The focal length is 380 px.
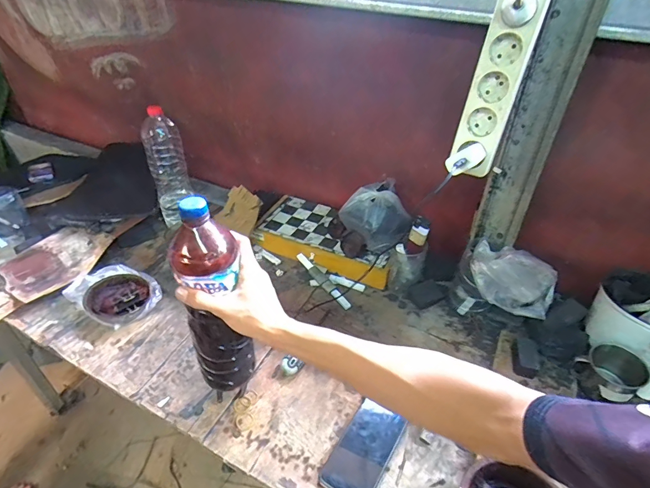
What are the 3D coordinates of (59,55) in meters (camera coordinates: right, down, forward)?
(-0.778, -0.550, 1.120)

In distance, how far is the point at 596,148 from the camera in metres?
0.628

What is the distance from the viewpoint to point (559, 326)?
2.227ft

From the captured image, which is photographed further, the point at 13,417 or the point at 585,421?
the point at 13,417

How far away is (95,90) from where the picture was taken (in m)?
1.156

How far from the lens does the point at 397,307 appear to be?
81.1 cm

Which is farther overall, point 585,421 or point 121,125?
point 121,125

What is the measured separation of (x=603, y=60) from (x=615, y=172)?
18.5 cm

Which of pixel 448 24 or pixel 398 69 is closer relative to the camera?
pixel 448 24

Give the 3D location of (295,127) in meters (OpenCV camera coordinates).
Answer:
(-0.065, -0.260, 0.858)

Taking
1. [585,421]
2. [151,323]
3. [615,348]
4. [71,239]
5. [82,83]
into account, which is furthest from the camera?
[82,83]

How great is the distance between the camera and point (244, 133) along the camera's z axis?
0.950 metres

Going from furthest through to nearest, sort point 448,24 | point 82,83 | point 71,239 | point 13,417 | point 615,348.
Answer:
point 13,417
point 82,83
point 71,239
point 615,348
point 448,24

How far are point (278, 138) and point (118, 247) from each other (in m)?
0.465

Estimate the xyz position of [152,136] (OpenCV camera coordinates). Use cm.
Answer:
(-38.3, -23.8, 85.0)

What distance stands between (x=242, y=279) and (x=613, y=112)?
60.1cm

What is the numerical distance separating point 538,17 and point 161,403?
77.1cm

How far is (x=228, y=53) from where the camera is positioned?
81.6 cm

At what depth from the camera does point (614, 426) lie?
26.4cm

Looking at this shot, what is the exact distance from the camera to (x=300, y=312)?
31.06 inches

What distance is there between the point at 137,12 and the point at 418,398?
0.976 m

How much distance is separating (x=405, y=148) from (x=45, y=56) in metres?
1.147

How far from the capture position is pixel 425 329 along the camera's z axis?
2.480 ft
